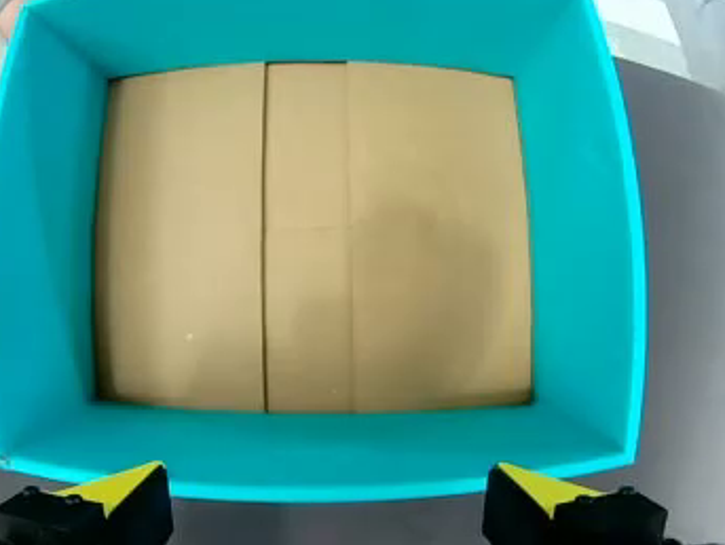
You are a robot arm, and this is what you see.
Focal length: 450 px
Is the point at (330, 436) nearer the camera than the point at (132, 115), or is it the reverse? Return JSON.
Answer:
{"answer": "point at (330, 436)"}
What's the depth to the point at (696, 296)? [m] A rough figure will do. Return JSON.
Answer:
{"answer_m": 0.37}
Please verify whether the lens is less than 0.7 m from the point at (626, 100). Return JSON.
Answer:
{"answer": true}
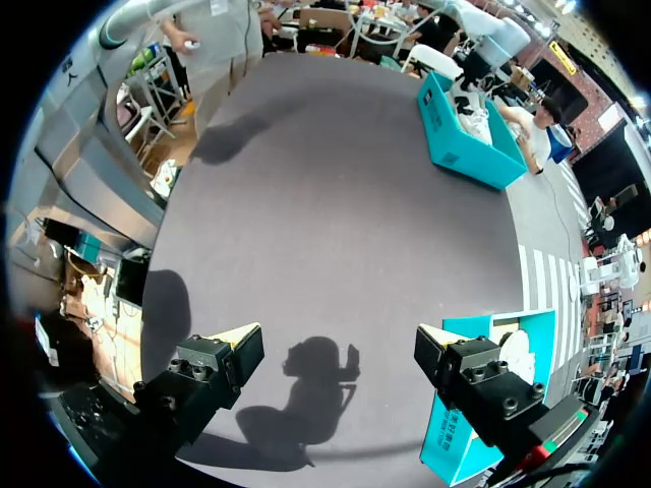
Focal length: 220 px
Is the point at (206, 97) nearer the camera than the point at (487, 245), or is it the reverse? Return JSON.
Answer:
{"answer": "point at (487, 245)"}
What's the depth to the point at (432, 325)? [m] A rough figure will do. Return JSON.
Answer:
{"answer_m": 0.39}
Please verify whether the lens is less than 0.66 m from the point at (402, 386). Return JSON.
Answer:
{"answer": true}
